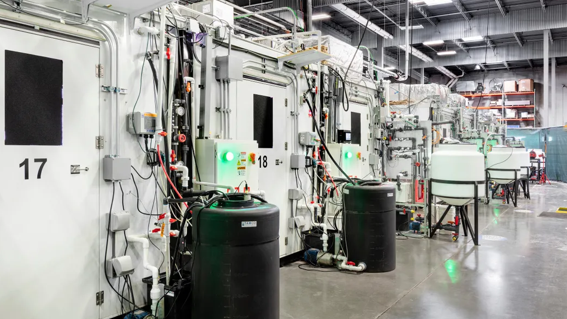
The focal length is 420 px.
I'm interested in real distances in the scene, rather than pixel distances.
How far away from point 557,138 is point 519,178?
6068mm

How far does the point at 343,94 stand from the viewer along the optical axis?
20.0 ft

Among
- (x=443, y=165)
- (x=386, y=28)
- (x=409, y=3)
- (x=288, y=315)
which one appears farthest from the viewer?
(x=386, y=28)

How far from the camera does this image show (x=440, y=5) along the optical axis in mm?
11748

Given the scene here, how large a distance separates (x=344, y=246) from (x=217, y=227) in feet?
8.14

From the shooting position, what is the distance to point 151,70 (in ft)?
11.2

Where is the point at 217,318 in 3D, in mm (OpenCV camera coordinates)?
(-424, 1022, 2719)

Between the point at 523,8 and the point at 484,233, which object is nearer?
the point at 484,233

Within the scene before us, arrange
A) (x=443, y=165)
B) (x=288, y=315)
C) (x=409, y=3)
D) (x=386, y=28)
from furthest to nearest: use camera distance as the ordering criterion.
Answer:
1. (x=386, y=28)
2. (x=409, y=3)
3. (x=443, y=165)
4. (x=288, y=315)

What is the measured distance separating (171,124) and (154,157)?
31 centimetres

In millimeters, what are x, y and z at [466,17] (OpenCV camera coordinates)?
(5447, -4226, 12412)

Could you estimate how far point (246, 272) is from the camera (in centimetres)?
270

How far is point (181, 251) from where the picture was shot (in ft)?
11.3

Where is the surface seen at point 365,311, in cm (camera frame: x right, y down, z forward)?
(70, 130, 362)

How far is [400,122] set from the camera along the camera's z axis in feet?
23.8

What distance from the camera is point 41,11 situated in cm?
273

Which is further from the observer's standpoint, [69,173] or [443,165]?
[443,165]

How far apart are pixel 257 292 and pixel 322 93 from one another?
3.46 m

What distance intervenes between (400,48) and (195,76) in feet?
44.3

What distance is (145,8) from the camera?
3083mm

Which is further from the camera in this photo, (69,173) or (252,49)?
(252,49)

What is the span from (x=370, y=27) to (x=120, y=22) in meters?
9.88

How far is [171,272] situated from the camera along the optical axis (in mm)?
3435
